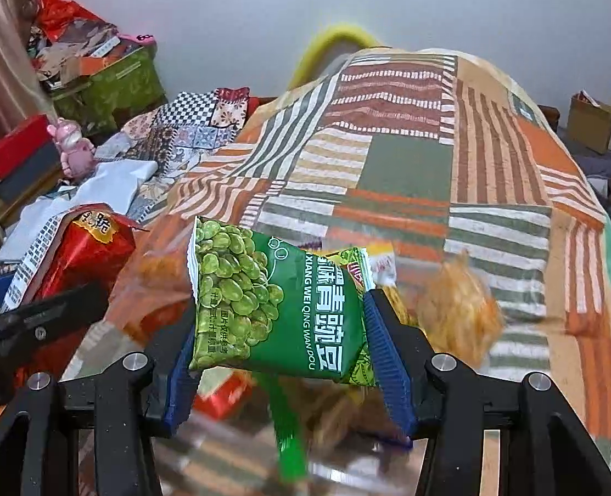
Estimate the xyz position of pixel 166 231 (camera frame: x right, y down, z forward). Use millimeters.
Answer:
(-168, -18, 386)

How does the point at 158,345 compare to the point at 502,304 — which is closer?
the point at 158,345

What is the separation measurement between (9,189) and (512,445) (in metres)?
1.247

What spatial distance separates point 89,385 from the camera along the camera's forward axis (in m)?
0.069

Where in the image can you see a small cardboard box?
(591, 122)

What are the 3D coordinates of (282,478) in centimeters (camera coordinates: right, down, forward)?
(-1.2, 15.5, 18.8)

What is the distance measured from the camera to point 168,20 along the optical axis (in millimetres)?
1309

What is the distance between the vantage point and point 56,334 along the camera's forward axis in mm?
105

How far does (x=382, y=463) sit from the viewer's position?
189 millimetres

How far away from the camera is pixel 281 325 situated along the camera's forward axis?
10.2 centimetres

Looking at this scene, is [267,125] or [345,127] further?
[267,125]

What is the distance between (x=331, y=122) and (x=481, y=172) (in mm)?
223

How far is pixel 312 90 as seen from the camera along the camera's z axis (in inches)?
20.81

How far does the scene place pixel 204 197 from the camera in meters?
0.433

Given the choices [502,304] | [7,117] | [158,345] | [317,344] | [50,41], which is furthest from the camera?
[50,41]

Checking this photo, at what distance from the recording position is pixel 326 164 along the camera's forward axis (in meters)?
0.421

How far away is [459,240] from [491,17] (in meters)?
1.274

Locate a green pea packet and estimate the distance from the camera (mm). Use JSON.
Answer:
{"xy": [279, 306], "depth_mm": 104}

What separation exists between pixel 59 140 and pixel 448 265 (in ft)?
3.583
